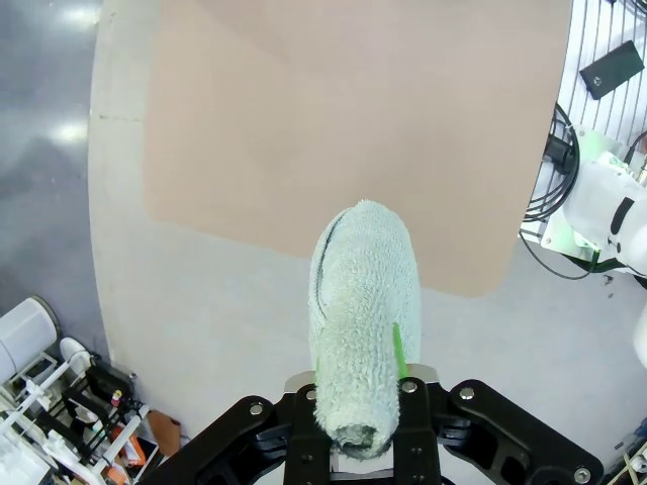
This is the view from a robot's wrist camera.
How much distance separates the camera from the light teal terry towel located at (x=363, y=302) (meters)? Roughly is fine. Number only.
0.13
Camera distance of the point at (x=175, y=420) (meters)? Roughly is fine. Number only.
2.22
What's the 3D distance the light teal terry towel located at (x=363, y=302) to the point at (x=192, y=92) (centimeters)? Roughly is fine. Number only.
49
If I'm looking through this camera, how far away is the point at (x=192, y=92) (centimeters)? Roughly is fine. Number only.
50
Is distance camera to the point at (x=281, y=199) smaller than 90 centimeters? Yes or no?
yes
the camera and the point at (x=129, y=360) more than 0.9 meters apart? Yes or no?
yes
